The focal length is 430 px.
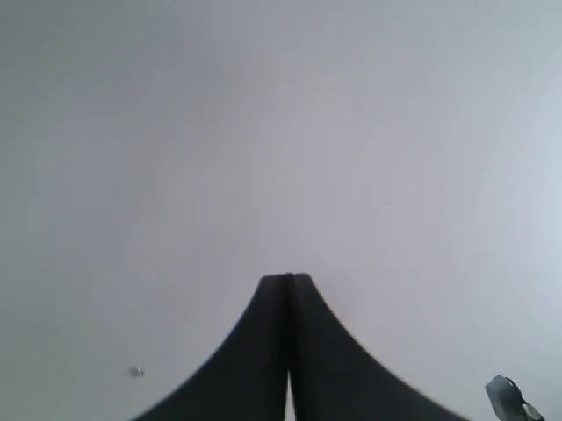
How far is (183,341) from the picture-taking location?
642mm

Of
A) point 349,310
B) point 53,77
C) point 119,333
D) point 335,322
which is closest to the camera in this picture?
point 335,322

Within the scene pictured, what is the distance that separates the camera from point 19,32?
0.516 metres

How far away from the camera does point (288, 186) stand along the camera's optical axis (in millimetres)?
624

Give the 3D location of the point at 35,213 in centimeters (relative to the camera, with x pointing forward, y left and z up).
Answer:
(55.6, 31.1, -2.9)

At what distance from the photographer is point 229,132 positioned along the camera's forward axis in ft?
1.942

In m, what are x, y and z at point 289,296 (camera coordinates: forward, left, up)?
(0.101, -0.002, -0.025)

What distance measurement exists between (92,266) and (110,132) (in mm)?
182

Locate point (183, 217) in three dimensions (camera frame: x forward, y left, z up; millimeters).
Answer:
(600, 134, -36)

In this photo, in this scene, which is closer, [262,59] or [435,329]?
[262,59]

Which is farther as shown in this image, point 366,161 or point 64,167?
point 366,161

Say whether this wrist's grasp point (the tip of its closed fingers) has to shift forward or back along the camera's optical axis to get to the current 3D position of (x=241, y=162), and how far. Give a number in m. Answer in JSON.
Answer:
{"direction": "forward", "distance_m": 0.483}

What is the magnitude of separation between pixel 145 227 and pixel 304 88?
29.2 cm

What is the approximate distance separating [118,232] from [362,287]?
1.207 feet

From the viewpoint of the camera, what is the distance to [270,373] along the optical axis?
0.235 ft

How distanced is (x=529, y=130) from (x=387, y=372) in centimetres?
74.8

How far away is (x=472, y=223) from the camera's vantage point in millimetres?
703

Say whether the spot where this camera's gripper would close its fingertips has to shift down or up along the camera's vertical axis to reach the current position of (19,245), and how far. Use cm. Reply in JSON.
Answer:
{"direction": "down", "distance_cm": 3.7}

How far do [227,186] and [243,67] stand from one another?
0.536 feet

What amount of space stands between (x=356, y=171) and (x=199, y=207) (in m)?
0.236

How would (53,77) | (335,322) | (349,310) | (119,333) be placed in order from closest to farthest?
(335,322) < (53,77) < (119,333) < (349,310)

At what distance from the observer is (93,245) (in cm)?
58.1

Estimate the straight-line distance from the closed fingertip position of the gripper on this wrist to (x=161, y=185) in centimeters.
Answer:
49.4

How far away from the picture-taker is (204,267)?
24.55 inches

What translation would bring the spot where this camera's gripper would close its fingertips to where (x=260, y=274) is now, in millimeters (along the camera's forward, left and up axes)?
(521, 30, -93)

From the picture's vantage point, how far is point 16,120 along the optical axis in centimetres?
53.2

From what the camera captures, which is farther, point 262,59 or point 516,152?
point 516,152
